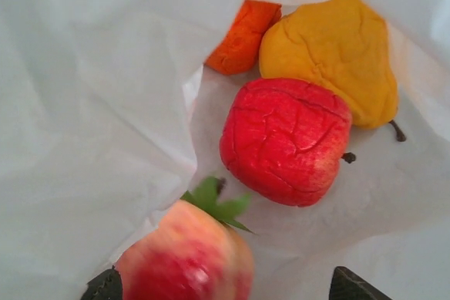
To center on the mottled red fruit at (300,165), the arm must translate right.
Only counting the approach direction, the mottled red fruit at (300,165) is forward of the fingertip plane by 0.057m.
